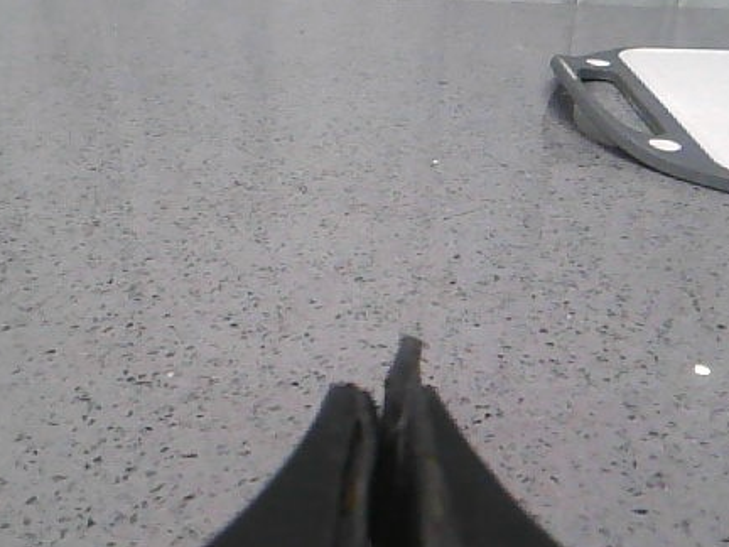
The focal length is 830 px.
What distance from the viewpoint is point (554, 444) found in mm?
219

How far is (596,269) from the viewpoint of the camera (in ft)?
1.000

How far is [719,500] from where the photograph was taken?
20.3cm

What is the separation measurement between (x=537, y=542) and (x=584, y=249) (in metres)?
0.251

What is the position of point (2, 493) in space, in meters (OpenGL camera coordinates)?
(-0.086, -0.052, -0.202)

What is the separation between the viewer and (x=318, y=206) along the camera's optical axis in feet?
1.131

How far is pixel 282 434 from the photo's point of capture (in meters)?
0.220

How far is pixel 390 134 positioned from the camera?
42.4cm

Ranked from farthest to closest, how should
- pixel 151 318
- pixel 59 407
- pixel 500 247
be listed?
pixel 500 247 > pixel 151 318 > pixel 59 407

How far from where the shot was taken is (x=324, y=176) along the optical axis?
37.3 centimetres

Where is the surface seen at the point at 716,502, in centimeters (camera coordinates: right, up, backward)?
(8.6, -5.6, -20.2)

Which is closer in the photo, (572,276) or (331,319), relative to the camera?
(331,319)

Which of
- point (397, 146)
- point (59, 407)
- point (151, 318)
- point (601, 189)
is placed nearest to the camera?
point (59, 407)

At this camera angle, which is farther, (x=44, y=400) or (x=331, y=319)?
(x=331, y=319)

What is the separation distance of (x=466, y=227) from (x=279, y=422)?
139 mm

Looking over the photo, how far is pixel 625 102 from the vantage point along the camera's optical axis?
480 millimetres

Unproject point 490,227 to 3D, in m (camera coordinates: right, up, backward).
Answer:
(0.051, 0.019, -0.333)

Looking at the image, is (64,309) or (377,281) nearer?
(64,309)

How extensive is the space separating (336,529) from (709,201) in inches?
12.82

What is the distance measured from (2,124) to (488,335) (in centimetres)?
28.6

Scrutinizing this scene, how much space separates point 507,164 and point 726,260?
11.6cm

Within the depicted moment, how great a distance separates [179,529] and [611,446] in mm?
112

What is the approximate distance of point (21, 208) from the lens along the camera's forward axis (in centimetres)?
33.6
